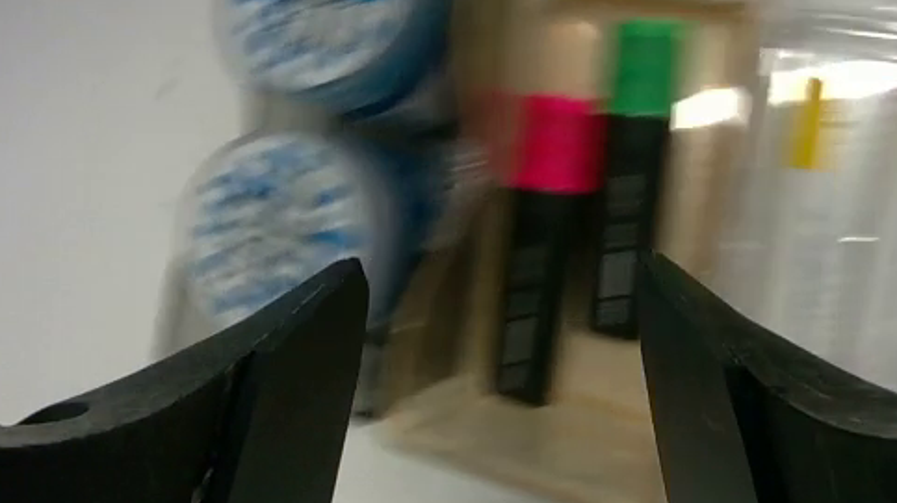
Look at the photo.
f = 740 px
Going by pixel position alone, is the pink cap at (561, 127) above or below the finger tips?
In the picture, the pink cap at (561, 127) is above the finger tips.
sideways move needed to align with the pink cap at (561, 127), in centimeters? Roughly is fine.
Something like 2 cm right.
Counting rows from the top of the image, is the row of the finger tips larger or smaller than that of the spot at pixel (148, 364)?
The row number is smaller for the finger tips.
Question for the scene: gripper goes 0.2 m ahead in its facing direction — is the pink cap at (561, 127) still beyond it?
Nope
